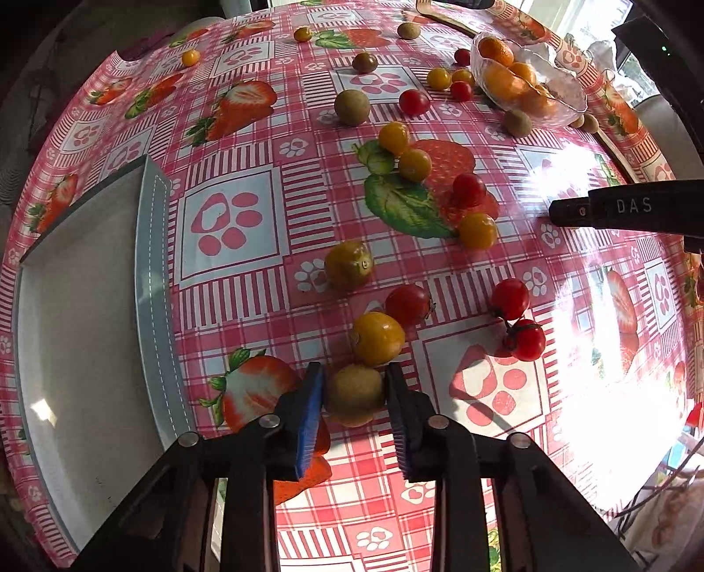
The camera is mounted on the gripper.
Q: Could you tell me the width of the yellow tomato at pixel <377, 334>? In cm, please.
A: That'd be about 2.4 cm.
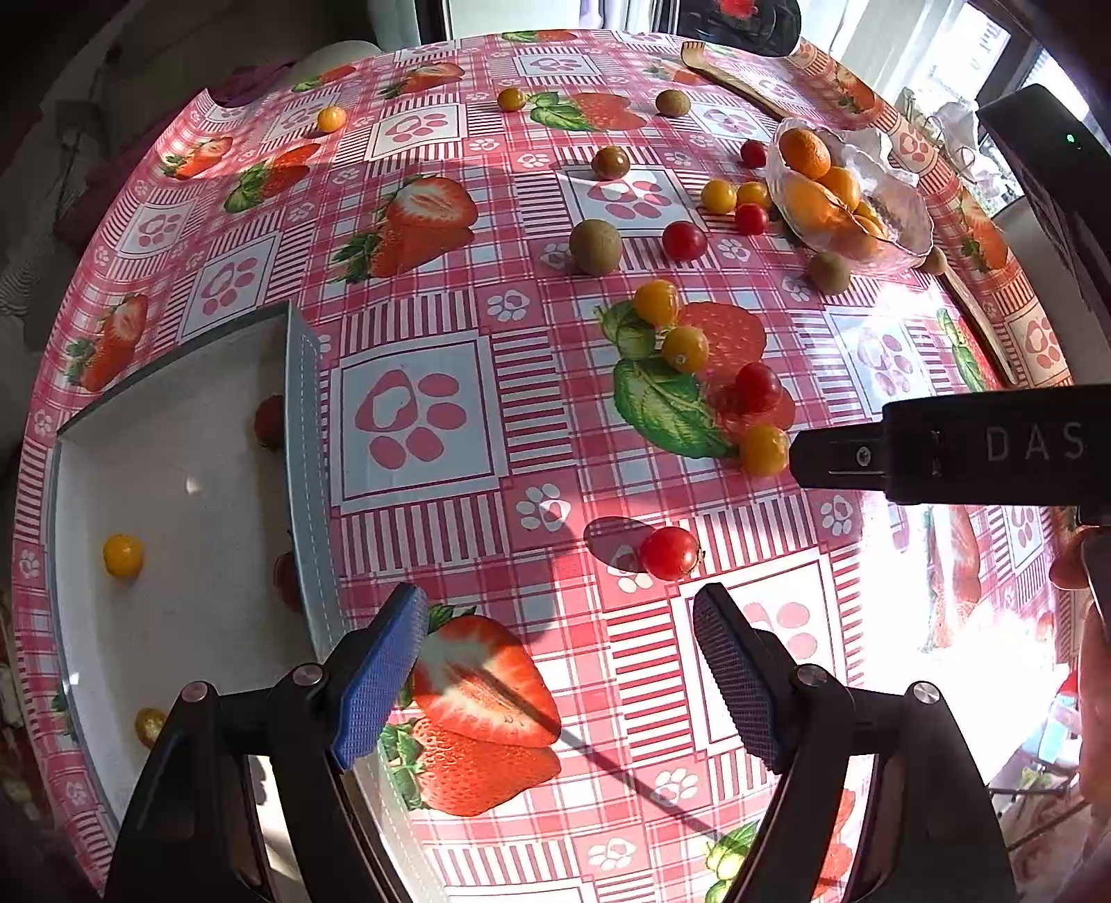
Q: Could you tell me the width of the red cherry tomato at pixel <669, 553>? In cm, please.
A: That'd be about 2.0 cm.
